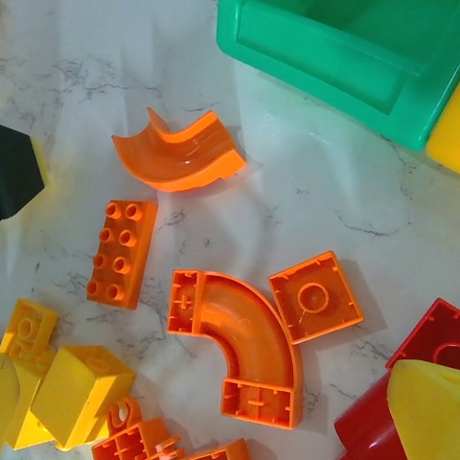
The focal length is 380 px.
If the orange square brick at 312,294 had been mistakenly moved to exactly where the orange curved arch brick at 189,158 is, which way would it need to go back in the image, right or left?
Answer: Right.
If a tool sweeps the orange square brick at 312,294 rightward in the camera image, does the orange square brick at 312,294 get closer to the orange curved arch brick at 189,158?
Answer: No.
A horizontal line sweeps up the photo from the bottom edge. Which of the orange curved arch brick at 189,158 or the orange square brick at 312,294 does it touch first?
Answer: The orange square brick.
